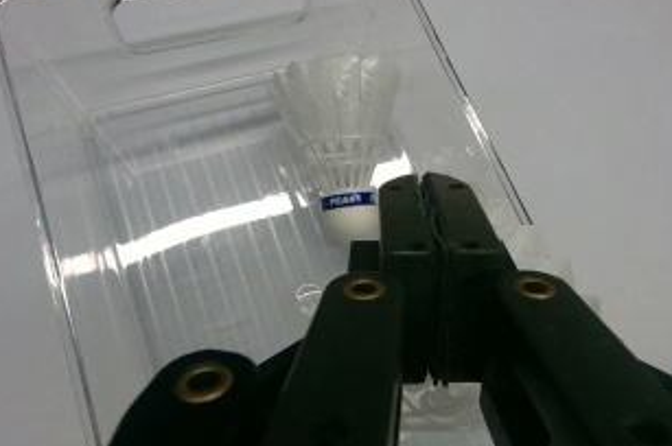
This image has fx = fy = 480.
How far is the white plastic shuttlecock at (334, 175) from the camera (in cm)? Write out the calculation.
Physical size ≈ 7.9 cm
Edges: (334, 57), (334, 239)
Size in the image = 239 − 57 = 182 px
Distance = focal length × physical size / size in the image = 480 × 7.9 / 182 = 20.8 cm
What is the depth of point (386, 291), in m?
0.079
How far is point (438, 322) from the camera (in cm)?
9.0
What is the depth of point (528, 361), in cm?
6.7
